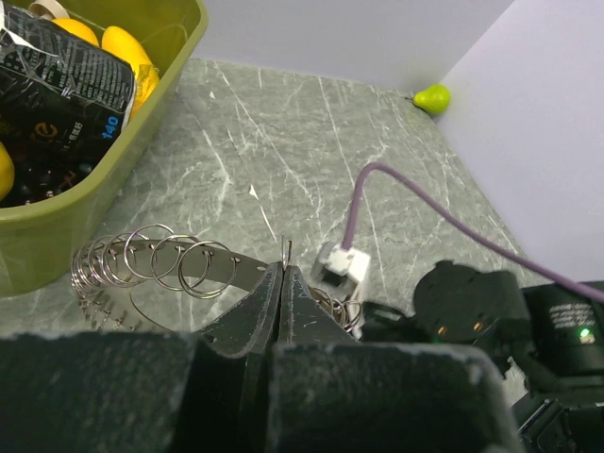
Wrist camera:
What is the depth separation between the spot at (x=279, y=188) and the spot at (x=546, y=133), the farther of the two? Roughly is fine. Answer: 22 cm
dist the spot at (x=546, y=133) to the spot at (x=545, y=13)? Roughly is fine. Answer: 25 cm
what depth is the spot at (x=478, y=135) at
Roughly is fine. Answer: 91 cm
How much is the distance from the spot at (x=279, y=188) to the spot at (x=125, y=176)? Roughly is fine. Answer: 23 cm
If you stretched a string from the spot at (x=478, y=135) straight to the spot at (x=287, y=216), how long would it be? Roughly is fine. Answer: 62 cm
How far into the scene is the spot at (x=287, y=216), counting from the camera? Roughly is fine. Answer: 54 cm
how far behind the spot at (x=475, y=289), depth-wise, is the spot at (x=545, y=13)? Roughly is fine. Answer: 52 cm
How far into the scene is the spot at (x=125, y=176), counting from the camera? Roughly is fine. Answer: 39 cm
